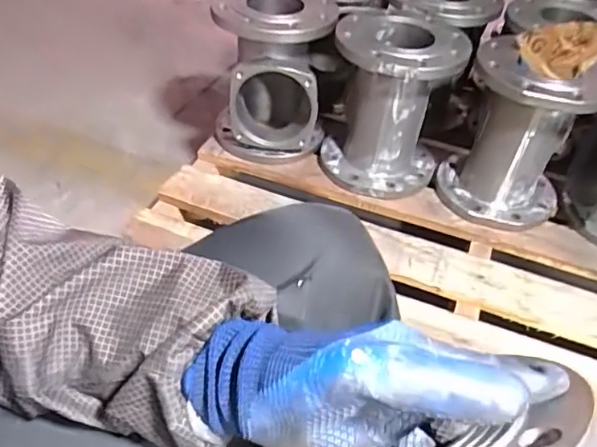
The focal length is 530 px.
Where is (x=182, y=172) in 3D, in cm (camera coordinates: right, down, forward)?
(-21.7, -8.9, 100.6)

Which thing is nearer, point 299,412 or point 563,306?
point 299,412

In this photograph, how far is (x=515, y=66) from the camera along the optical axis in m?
0.854

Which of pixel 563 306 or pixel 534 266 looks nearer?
pixel 563 306

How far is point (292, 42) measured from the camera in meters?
0.901

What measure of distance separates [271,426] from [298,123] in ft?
2.898

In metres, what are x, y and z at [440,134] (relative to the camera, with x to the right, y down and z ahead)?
(0.306, -0.186, 1.189)

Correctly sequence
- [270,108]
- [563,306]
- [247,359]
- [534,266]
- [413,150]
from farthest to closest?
1. [270,108]
2. [413,150]
3. [534,266]
4. [563,306]
5. [247,359]

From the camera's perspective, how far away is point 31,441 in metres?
0.296

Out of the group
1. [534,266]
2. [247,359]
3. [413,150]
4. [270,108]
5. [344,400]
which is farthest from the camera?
[270,108]

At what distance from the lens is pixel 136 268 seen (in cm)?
28.1

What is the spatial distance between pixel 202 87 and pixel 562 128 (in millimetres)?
944

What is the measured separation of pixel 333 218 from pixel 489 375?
0.168 meters

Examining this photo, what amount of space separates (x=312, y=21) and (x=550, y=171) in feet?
1.816

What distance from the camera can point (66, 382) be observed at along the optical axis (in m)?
0.278

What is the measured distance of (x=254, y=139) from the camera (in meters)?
1.023

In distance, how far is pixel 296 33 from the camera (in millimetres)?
892

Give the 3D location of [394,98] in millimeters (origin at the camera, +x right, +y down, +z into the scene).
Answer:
(154, -197, 895)

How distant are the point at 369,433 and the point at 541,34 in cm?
78.0

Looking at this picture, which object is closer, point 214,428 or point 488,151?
point 214,428

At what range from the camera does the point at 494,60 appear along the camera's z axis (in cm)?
86.7

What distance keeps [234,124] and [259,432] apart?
84.3 cm

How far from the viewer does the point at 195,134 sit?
1.311 m
